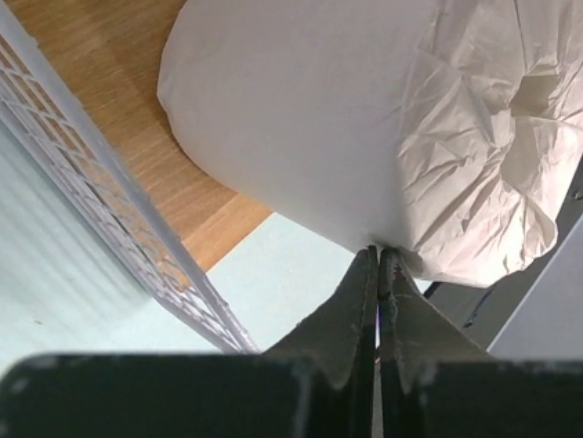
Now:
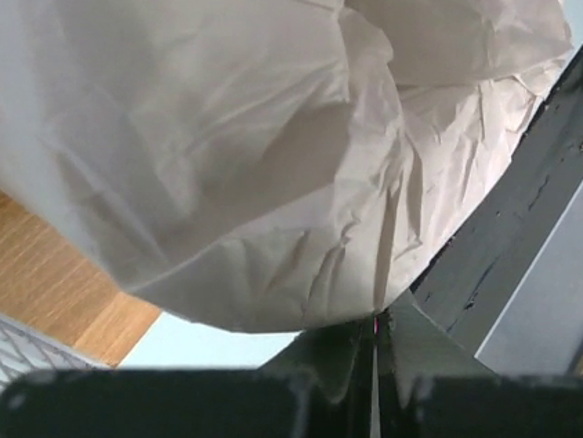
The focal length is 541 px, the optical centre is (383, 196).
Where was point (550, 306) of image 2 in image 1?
[537, 342]
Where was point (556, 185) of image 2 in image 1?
hidden
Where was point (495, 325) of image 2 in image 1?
[488, 349]
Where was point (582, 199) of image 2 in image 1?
[572, 244]
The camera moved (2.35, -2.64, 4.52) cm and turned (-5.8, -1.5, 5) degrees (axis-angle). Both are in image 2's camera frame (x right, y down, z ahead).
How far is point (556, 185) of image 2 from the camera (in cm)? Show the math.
Match in image 1: hidden, so can't triangulate
Depth ≈ 45.1 cm
